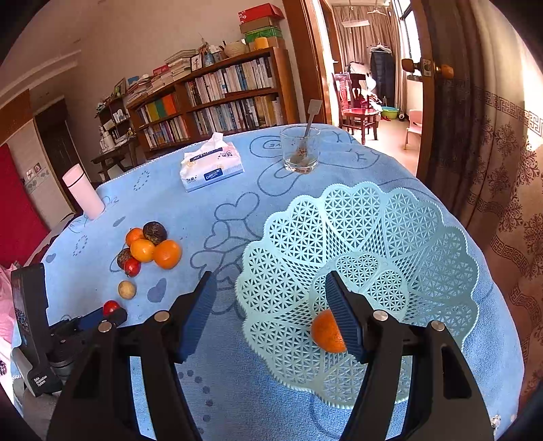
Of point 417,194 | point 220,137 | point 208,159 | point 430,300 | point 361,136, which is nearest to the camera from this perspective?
point 430,300

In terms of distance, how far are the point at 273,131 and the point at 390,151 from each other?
7.393 feet

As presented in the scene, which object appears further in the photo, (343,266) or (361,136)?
(361,136)

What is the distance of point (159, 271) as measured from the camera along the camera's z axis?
10.17 inches

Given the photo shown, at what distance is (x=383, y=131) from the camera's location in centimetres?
268.8

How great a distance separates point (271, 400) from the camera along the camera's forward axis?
0.126 m

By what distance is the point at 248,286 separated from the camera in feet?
0.565

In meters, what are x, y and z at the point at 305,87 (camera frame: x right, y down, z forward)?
(0.240, -0.886, 1.147)

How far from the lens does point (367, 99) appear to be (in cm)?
238.7

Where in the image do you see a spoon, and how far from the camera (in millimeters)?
(300, 149), 345 millimeters

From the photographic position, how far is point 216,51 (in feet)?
3.291

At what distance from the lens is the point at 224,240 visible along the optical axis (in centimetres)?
28.0

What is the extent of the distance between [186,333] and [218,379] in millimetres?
125

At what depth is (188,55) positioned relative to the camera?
1.053 meters

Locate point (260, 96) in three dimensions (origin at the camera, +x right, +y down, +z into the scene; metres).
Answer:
(-0.051, -0.786, 1.140)

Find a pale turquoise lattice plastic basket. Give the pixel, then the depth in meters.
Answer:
(390, 237), 0.204 meters

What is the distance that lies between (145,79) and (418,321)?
2123mm

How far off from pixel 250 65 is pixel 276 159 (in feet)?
3.361

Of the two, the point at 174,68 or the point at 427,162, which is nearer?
the point at 427,162
